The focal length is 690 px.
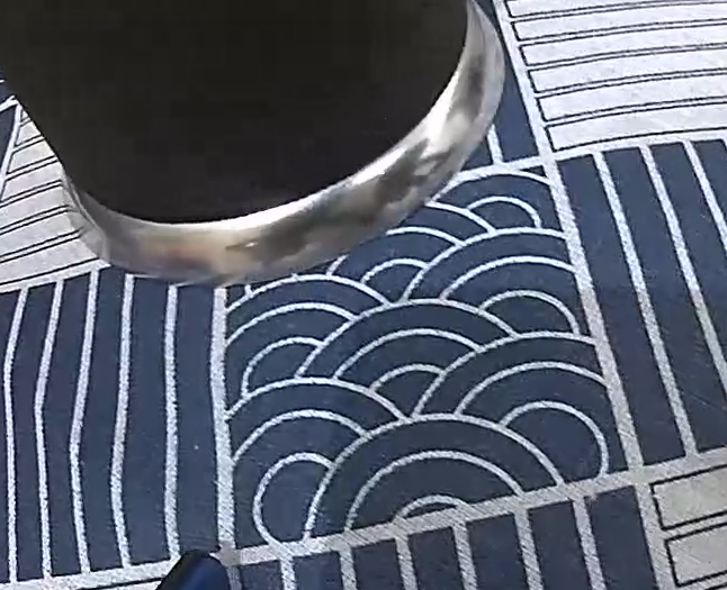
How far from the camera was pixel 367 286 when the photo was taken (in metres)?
0.141

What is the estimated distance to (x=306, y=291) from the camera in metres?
0.143

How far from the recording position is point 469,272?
0.452 ft

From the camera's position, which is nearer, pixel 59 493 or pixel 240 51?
pixel 240 51

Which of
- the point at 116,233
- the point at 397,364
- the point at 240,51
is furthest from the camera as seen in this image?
the point at 116,233

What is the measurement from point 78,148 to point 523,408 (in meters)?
0.102

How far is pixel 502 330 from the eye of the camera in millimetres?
130

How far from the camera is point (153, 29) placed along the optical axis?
10.2cm

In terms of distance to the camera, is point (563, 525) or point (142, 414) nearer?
point (563, 525)

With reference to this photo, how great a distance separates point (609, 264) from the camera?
0.133 metres

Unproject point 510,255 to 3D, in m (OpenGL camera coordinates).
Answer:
(0.030, 0.008, -0.138)

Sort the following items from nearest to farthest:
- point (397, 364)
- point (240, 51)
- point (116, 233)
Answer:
point (240, 51) < point (397, 364) < point (116, 233)

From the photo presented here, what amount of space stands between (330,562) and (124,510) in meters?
0.044

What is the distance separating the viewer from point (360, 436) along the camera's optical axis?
0.411 feet

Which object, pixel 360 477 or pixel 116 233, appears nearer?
pixel 360 477

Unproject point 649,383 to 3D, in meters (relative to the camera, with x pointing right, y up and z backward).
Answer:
(0.052, -0.016, -0.119)

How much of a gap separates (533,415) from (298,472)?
0.044 m

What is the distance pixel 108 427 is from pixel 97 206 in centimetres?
5.2

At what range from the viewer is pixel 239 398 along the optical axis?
0.134 metres

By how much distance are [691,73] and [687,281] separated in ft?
0.210

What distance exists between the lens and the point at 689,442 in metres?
0.112

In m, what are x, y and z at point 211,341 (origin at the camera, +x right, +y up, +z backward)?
(-0.032, -0.009, -0.142)

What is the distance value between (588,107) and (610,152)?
1.5 cm
